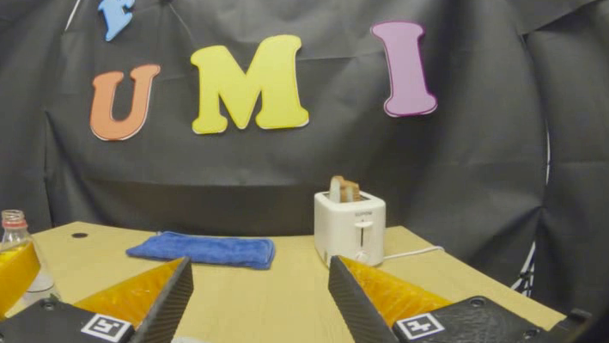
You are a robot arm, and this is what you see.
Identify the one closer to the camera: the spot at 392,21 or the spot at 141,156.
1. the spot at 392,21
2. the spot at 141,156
1. the spot at 392,21

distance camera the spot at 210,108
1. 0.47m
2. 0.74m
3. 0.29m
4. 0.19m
2. 0.74m

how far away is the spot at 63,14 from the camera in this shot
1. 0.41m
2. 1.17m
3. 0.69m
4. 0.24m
3. 0.69m

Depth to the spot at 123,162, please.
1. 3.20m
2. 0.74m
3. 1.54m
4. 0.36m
2. 0.74m

